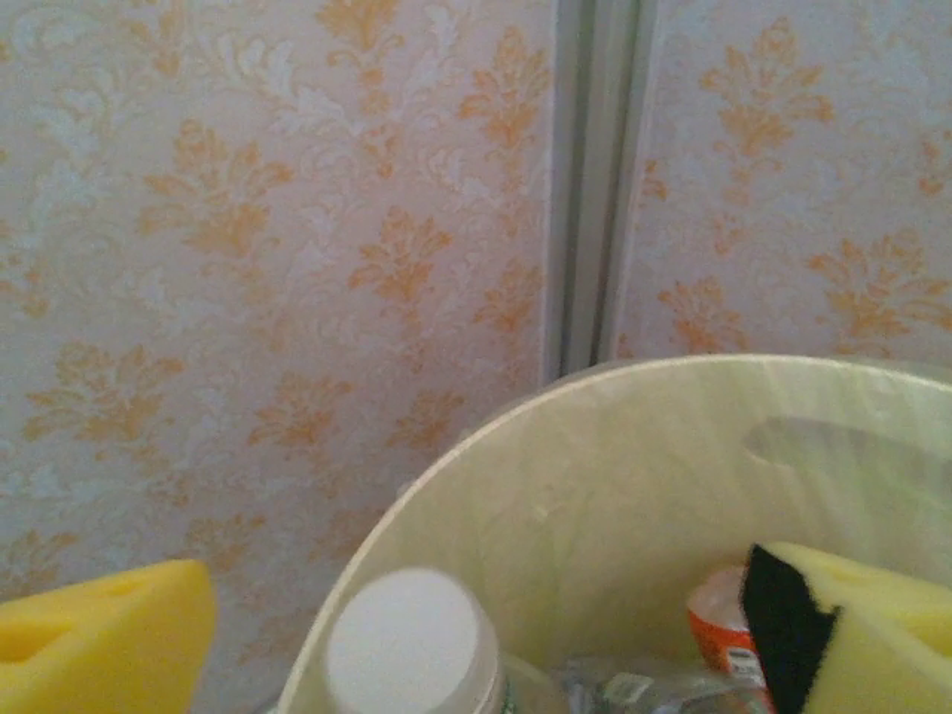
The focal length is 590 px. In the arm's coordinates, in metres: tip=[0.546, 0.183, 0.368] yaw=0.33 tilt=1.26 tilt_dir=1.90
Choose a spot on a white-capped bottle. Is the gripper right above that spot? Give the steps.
White-capped bottle: pixel (411, 649)
Going straight down, the gripper lands at: (480, 680)
Gap right in the picture: about -0.015 m
Gap up in the picture: about 0.007 m
Picture right, in the arm's axes = (cos(yaw), sin(yaw)) = (cos(0.33), sin(0.33)) = (0.946, 0.324)
Picture up, in the arm's axes = (-sin(yaw), cos(yaw)) = (-0.324, 0.946)
Move = gap right * picture right + gap up * picture up = -0.015 * (0.946, 0.324) + 0.007 * (-0.324, 0.946) = (-0.016, 0.002) m
Goal = tip + move = (0.546, 0.183) + (-0.016, 0.002) = (0.530, 0.185) m
Length of the move = sqrt((-0.016)^2 + 0.002^2) = 0.016 m
Lined up (within 0.02 m)? 0.016 < 0.02, so yes
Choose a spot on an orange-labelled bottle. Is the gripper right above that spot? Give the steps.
Orange-labelled bottle: pixel (726, 625)
Going straight down, the gripper lands at: (480, 680)
Gap right in the picture: about 0.092 m
Gap up in the picture: about 0.048 m
Picture right, in the arm's axes = (cos(yaw), sin(yaw)) = (cos(0.33), sin(0.33)) = (0.946, 0.324)
Picture up, in the arm's axes = (-sin(yaw), cos(yaw)) = (-0.324, 0.946)
Move = gap right * picture right + gap up * picture up = 0.092 * (0.946, 0.324) + 0.048 * (-0.324, 0.946) = (0.071, 0.075) m
Goal = tip + move = (0.546, 0.183) + (0.071, 0.075) = (0.617, 0.258) m
Length of the move = sqrt(0.071^2 + 0.075^2) = 0.103 m
Lined up (within 0.02 m)? 0.103 >= 0.02, so no
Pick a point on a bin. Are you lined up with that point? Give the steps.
Bin: pixel (595, 476)
Going straight down, the gripper lands at: (480, 680)
Gap right in the picture: about 0.041 m
Gap up in the picture: about 0.081 m
Picture right, in the arm's axes = (cos(yaw), sin(yaw)) = (cos(0.33), sin(0.33)) = (0.946, 0.324)
Picture up, in the arm's axes = (-sin(yaw), cos(yaw)) = (-0.324, 0.946)
Move = gap right * picture right + gap up * picture up = 0.041 * (0.946, 0.324) + 0.081 * (-0.324, 0.946) = (0.013, 0.090) m
Goal = tip + move = (0.546, 0.183) + (0.013, 0.090) = (0.559, 0.273) m
Length of the move = sqrt(0.013^2 + 0.090^2) = 0.091 m
Lined up (within 0.02 m)? 0.091 >= 0.02, so no
